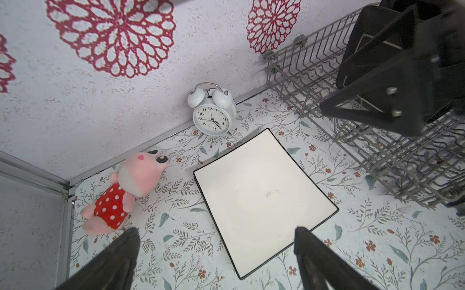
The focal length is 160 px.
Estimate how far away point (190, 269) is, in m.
0.32
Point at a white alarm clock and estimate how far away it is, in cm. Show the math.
Pixel: (212, 103)
Edges: (192, 114), (234, 101)
Apparent size = √((234 - 192)² + (114 - 101)²) = 44 px
True size ≈ 10.7 cm
Distance = focal length · true size / apparent size = 160 · 10.7 / 44 = 38.9 cm
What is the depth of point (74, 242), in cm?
37.9
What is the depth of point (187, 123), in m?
0.53
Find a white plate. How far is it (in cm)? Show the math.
Pixel: (262, 197)
Edges: (216, 226), (299, 167)
Apparent size = √((299 - 216)² + (226 - 167)²) = 102 px
True size ≈ 21.7 cm
Distance = focal length · true size / apparent size = 160 · 21.7 / 102 = 34.0 cm
